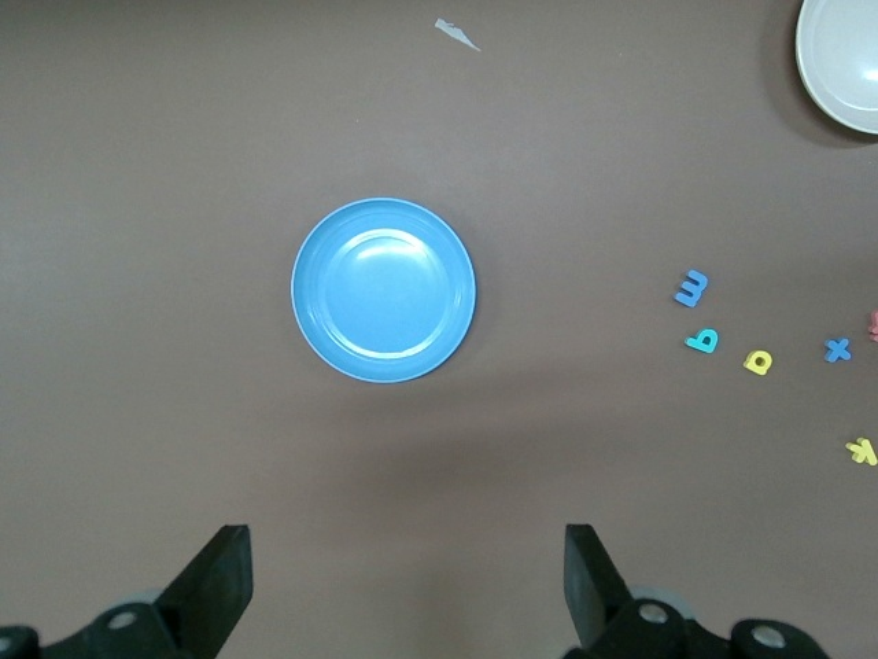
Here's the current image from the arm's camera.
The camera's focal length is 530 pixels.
Determine the vertical component, in the gripper camera image, of the blue plate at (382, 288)'s offset from the gripper's pointing line. A rough figure will do.
up 76 mm

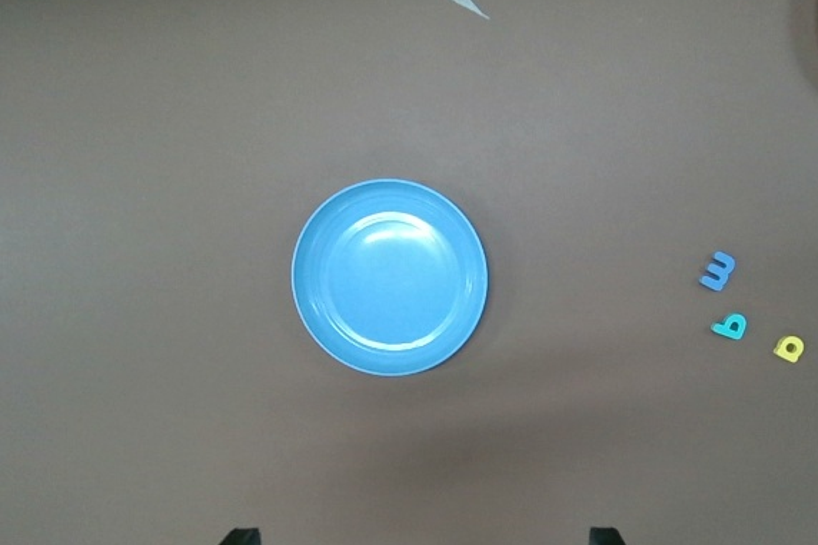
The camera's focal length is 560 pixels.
Determine the vertical component, in the gripper camera image, of the blue plate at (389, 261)'s offset from the gripper's pointing line. A rough figure will do.
up 98 mm

